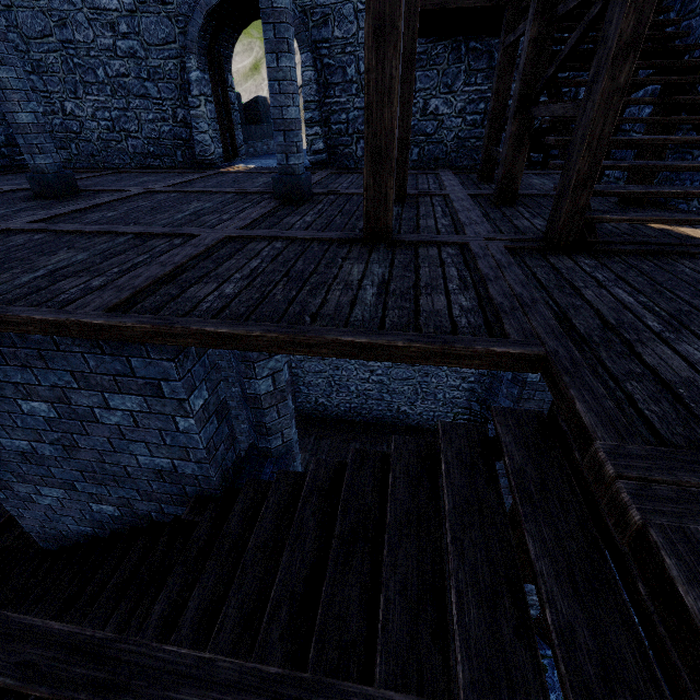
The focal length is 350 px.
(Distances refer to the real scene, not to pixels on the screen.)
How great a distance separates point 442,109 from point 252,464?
968 cm

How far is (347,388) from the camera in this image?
572 inches

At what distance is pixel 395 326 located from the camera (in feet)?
7.41

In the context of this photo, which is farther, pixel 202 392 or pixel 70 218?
pixel 70 218

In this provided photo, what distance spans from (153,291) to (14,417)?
6.18 ft

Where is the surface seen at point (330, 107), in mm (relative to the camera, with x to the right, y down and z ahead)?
(-510, -6457, 9328)

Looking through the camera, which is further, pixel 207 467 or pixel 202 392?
pixel 207 467

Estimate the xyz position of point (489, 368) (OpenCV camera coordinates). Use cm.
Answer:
(81, 11, 204)

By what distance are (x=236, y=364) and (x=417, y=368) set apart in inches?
425

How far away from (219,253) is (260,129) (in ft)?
43.4

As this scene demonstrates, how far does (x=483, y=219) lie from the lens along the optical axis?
450 cm

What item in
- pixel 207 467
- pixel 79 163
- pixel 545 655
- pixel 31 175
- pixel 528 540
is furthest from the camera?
pixel 79 163

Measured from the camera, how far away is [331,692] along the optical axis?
791 millimetres

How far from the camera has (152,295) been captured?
271 cm

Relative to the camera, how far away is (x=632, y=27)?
2584 millimetres

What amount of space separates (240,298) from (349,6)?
9.49 metres

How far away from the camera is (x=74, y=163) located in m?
11.2

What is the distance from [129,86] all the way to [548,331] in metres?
12.9

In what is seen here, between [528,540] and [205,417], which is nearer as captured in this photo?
[528,540]

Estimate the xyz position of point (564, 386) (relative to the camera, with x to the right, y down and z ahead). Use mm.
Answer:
(1046, 178, 1703)

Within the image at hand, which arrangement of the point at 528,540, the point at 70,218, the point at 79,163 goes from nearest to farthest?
1. the point at 528,540
2. the point at 70,218
3. the point at 79,163

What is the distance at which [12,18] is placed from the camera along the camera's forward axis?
9.34 meters

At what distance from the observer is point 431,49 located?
330 inches
